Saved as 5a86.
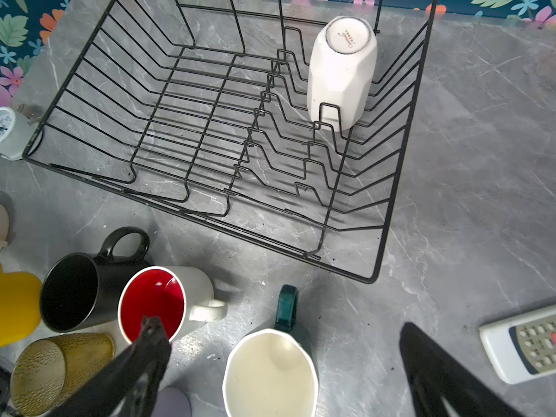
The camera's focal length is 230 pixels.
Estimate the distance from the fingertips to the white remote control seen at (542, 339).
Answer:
Around 34.1cm.
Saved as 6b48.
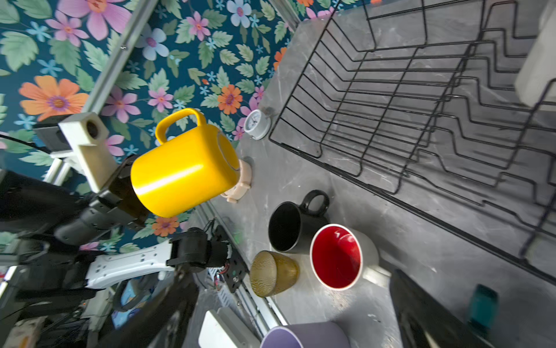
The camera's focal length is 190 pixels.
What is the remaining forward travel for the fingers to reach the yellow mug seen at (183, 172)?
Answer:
Around 12.2cm.
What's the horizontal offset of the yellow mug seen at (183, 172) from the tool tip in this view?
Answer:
Left: 11.2cm.
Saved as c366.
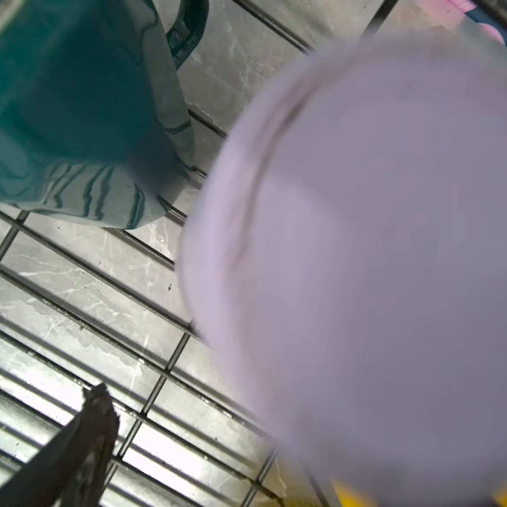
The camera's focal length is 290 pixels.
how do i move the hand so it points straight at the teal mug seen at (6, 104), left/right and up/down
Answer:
Left: 4.0cm, then up: 8.5cm.
